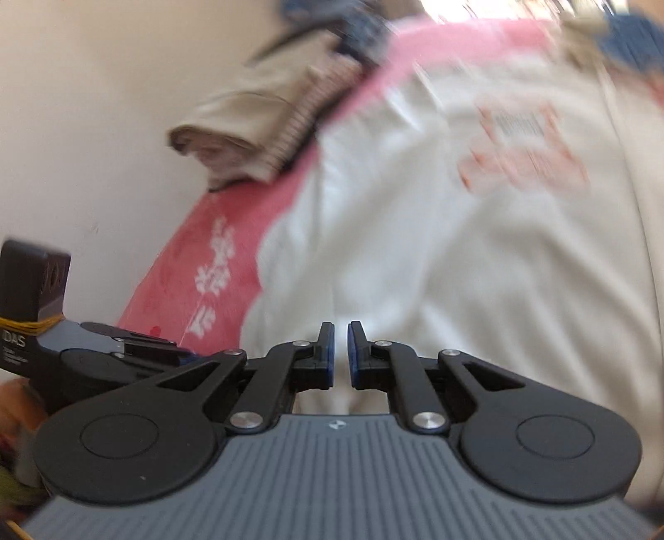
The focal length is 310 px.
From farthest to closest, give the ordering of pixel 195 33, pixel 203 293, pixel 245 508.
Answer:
pixel 195 33, pixel 203 293, pixel 245 508

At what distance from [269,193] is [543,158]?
38.3cm

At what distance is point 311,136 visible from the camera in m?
0.474

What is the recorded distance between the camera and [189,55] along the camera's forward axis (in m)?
1.000

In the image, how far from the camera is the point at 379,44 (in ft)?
1.849

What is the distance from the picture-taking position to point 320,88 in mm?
464

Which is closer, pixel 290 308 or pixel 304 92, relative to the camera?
pixel 290 308

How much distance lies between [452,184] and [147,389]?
1.075 feet

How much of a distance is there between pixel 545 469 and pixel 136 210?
1.262m

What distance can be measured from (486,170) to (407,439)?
0.326 meters

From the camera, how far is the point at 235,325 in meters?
0.324

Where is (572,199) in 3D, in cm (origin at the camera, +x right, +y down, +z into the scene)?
(22.1, -6.2, 22.6)

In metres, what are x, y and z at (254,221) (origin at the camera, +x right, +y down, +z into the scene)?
(-0.120, -0.063, 0.430)

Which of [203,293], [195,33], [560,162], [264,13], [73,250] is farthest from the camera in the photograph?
[264,13]

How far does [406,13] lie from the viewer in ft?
4.093

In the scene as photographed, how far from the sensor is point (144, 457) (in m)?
0.042

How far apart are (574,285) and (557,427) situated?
0.622 ft

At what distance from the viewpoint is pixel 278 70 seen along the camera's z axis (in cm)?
46.4

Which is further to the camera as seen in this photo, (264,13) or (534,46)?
(264,13)

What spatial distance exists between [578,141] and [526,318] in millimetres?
256

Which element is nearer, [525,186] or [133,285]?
[525,186]

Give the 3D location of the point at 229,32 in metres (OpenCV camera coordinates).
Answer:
(-0.528, -1.127, 1.116)

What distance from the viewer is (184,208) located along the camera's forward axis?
1.168 metres
